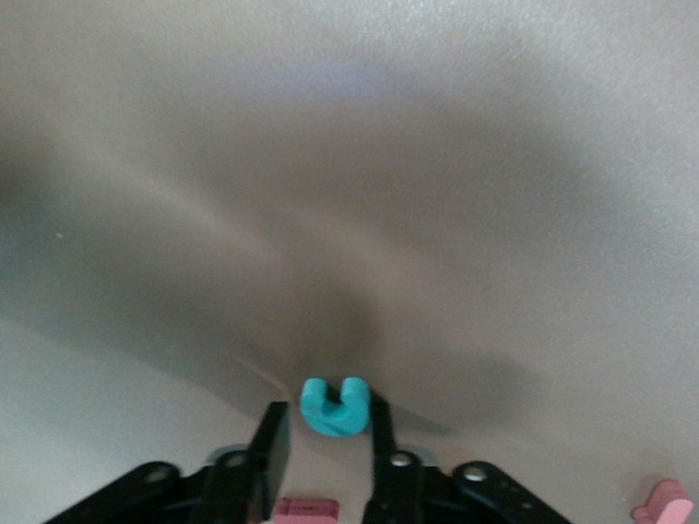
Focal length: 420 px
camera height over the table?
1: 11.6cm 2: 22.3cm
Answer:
1
